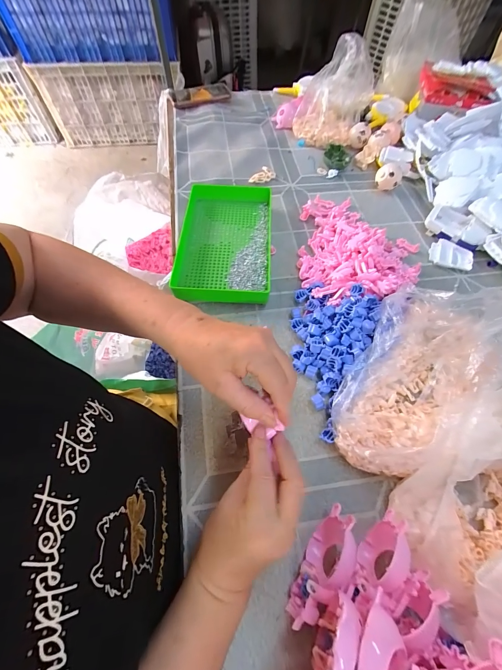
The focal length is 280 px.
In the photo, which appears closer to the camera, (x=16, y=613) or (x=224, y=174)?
(x=16, y=613)

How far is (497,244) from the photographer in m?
0.476

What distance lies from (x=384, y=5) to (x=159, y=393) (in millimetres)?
2252

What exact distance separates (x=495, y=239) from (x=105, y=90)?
6.961 feet

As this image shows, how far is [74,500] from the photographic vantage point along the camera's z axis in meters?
0.164

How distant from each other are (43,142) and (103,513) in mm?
2528

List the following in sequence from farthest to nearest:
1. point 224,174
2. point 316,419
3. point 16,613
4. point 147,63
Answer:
point 147,63
point 224,174
point 316,419
point 16,613

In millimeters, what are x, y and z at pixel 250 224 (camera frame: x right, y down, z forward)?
(-2, -199, 514)

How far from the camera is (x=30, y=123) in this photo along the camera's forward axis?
70.53 inches

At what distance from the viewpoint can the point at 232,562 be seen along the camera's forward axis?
8.98 inches

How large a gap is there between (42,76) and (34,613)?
241.3 centimetres

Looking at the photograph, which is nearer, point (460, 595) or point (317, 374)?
point (460, 595)

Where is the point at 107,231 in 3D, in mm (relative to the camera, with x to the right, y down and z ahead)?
(-450, -324, 889)

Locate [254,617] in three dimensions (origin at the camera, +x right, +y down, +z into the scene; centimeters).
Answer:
(0.4, 26.7, 26.8)

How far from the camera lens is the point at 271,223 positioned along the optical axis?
0.526m

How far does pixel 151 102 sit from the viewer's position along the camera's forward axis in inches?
69.06

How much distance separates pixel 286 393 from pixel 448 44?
942 millimetres

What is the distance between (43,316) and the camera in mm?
321

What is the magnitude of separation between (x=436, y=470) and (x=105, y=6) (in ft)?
7.318

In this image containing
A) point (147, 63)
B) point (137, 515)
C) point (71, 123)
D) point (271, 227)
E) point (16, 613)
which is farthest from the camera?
point (71, 123)

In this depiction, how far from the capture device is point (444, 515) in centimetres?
28.6

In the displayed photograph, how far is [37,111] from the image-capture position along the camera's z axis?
1.753 metres

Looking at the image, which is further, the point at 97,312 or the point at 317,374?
the point at 317,374
